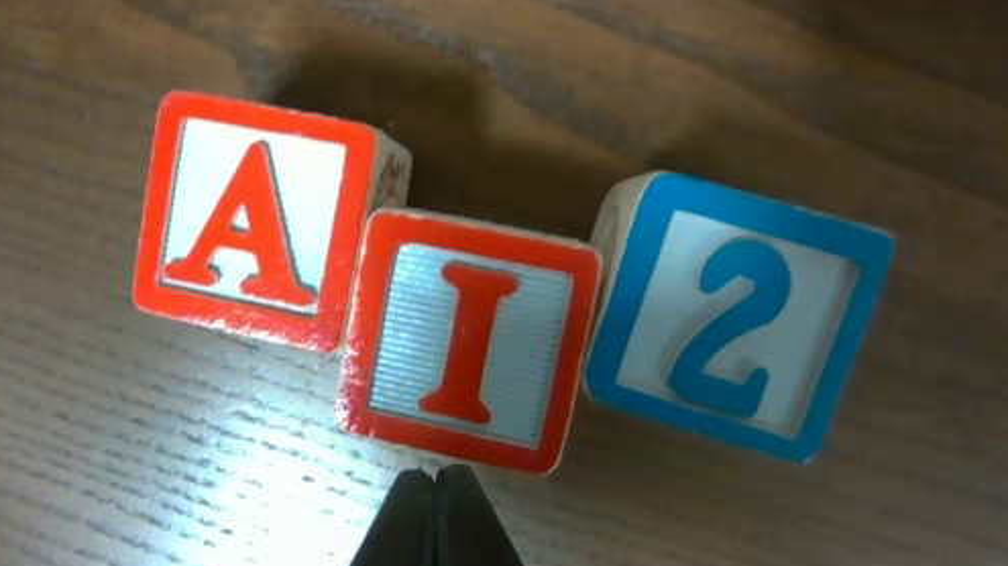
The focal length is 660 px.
viewer distance to the cube @ column 746, row 275 (centimeters) = 7.9
the block @ column 271, row 180 real width (centimeters) = 2.9
the cube @ column 746, row 275 est. width (centimeters) = 3.0
Euclidean distance the block @ column 271, row 180 to the cube @ column 746, row 275 (centimeters) = 6.0
